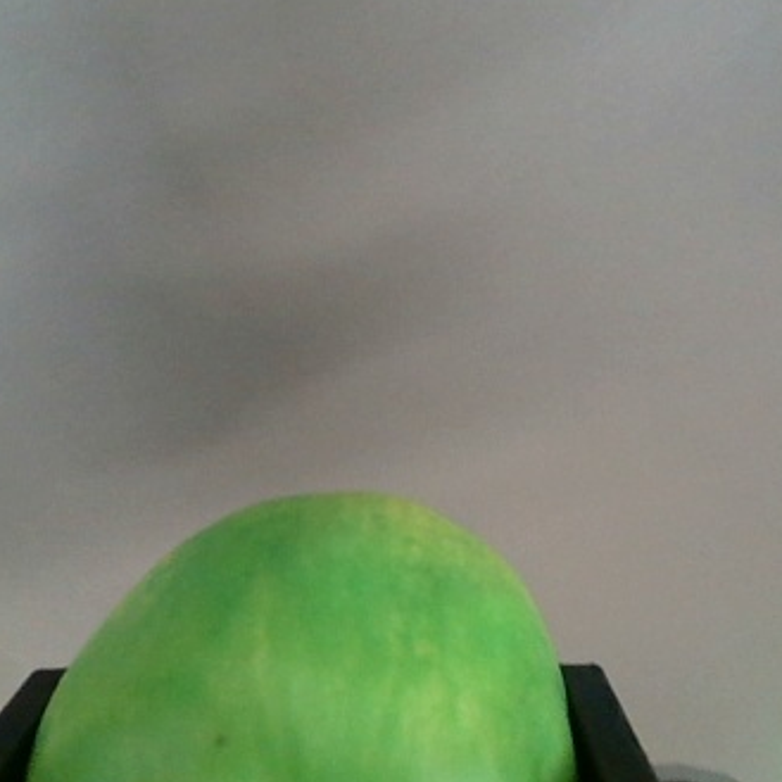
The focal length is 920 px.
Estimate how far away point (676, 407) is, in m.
0.359
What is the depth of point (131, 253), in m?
0.327
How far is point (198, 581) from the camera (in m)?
0.132
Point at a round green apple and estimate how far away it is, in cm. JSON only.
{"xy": [312, 728], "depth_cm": 11.0}
